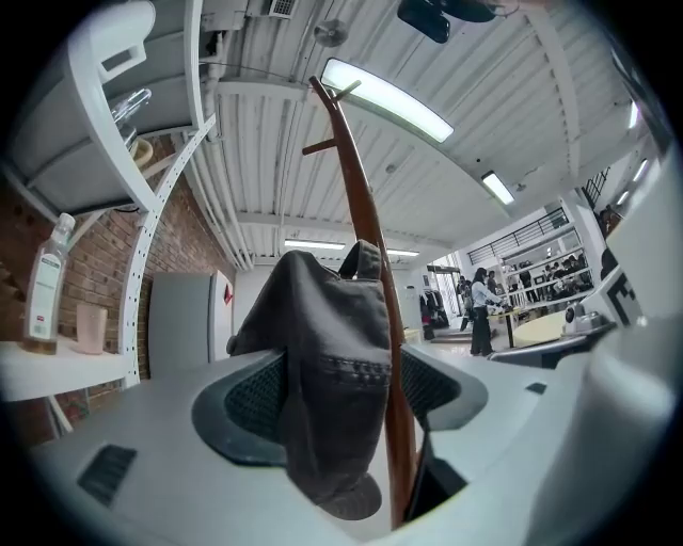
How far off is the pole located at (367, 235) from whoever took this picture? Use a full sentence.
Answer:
The distance from the camera to the pole located at (367, 235) comes out to 0.6 feet.
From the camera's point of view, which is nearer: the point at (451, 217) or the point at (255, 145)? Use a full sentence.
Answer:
Looking at the point at (451, 217) and the point at (255, 145), the camera sits closer to the point at (255, 145).
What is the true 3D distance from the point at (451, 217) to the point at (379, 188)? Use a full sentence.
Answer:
The distance separating the point at (451, 217) and the point at (379, 188) is roughly 6.3 feet.
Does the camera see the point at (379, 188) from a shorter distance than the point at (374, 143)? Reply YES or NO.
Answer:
NO
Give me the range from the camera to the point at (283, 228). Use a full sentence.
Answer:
From the look of it, the point at (283, 228) is 9.0 feet from the camera.
